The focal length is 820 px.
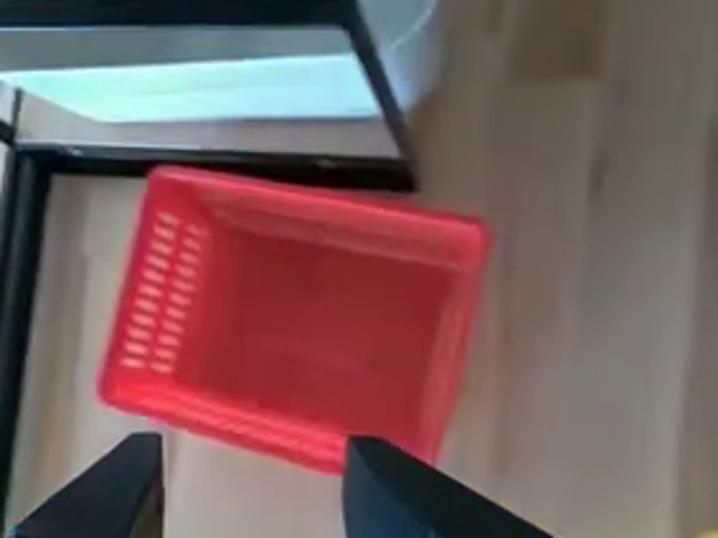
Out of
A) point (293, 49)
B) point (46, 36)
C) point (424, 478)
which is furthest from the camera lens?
point (46, 36)

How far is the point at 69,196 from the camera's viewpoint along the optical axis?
1.444ft

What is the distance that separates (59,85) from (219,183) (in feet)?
0.26

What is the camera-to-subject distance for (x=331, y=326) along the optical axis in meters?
0.40

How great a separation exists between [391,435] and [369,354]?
3.9 centimetres

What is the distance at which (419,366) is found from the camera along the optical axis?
388 millimetres

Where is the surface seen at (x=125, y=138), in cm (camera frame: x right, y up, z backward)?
(-11.3, 6.3, -38.9)

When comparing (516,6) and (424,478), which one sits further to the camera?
(516,6)

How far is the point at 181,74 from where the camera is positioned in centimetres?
30.8

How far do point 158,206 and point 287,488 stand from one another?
0.15 meters

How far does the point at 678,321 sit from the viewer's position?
1.226 ft

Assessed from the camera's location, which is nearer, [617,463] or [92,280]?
[617,463]

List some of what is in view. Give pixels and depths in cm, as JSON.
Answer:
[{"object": "red basket", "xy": [295, 343], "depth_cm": 40.0}]

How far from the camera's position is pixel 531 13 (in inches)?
16.05

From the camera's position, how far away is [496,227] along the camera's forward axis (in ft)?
1.29

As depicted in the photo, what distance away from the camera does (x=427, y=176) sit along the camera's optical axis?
0.40 meters

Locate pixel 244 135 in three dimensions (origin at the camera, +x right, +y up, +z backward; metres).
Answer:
(-0.053, 0.060, -0.376)

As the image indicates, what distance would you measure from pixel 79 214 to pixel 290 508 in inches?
7.69
